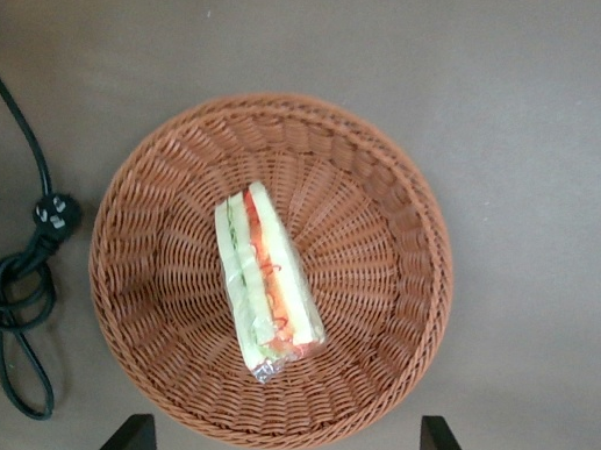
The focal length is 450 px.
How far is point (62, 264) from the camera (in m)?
0.419
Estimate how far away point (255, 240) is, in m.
0.334
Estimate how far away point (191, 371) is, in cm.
41.0
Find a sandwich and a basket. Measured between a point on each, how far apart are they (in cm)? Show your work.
Sandwich: pixel (266, 283), depth: about 31.3 cm
Basket: pixel (380, 342), depth: about 40.7 cm
Difference across the image: about 10.6 cm
Depth difference = 40.7 - 31.3 = 9.4 cm
Distance = sqrt(difference across the image^2 + depth difference^2) = sqrt(10.6^2 + 9.4^2) = 14.2 cm
